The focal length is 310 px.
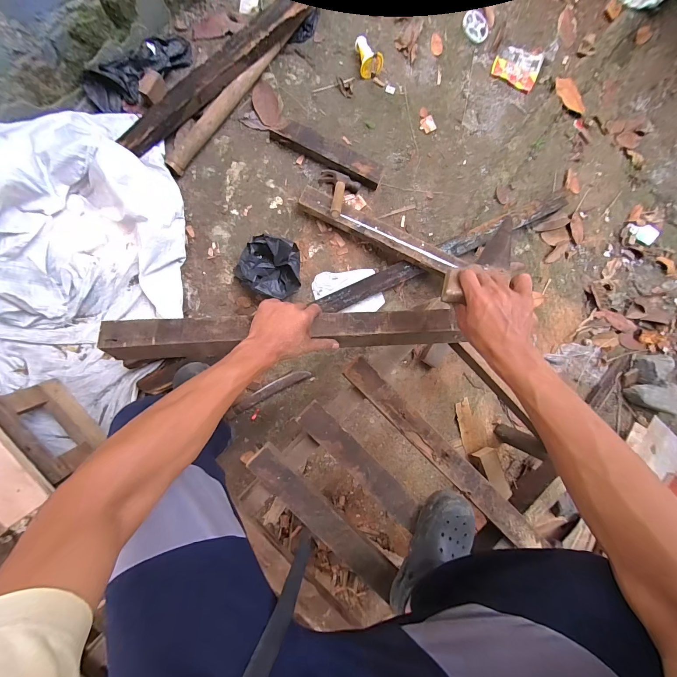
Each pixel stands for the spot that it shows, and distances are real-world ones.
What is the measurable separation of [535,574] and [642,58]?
5.363ft

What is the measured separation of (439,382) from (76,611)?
37.54 inches

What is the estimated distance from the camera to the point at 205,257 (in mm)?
912

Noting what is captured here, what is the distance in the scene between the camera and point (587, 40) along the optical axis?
1.029 m

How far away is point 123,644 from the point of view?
0.331 meters

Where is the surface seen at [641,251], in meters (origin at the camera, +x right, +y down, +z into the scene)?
(1.036, -0.297, 1.053)

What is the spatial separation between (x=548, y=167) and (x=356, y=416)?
40.69 inches

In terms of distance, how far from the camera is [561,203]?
100.1cm

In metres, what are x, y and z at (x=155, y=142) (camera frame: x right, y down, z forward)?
(-0.508, -0.545, 0.855)

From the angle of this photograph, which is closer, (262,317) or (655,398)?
(262,317)

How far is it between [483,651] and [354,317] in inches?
16.51

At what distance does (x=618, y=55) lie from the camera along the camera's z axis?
3.430 feet

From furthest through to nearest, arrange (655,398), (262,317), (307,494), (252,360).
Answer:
(655,398) → (307,494) → (262,317) → (252,360)

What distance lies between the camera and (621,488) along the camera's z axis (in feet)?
0.854

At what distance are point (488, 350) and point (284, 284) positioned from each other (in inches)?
25.88

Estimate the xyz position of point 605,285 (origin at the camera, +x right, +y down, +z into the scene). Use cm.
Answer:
(90.9, -18.0, 105.0)

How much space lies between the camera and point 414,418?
2.236 feet

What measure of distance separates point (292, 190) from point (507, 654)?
103.7 centimetres

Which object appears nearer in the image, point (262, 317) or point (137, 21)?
point (262, 317)

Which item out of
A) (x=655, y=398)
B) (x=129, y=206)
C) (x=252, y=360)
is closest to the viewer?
(x=252, y=360)

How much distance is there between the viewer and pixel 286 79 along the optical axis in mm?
942

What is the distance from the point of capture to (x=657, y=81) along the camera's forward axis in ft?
3.510
